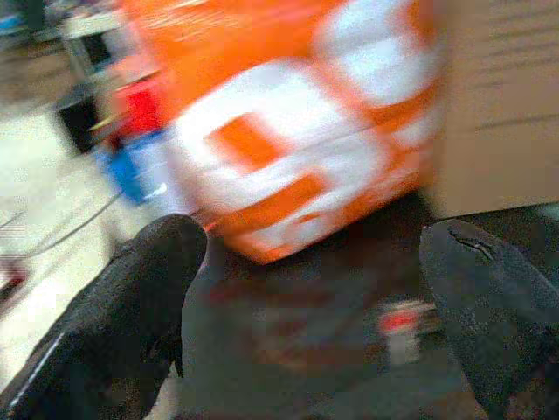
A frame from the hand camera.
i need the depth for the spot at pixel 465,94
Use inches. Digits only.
13.8
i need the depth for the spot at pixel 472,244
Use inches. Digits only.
3.1
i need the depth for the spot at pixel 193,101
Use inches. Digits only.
12.7
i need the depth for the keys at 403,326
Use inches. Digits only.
13.6
